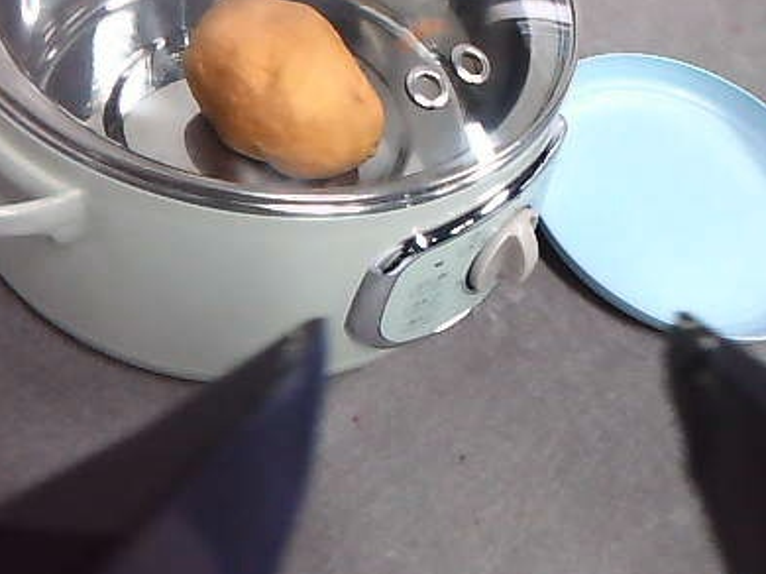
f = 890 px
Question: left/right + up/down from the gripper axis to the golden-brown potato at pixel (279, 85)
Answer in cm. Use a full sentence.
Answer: To line the gripper up with the golden-brown potato at pixel (279, 85) in its own frame, it should move 9.0 cm to the left and 2.6 cm down.

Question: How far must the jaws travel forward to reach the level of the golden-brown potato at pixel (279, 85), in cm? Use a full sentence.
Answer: The forward distance from the fingertips along the gripper's pointing direction to the golden-brown potato at pixel (279, 85) is 23.7 cm.

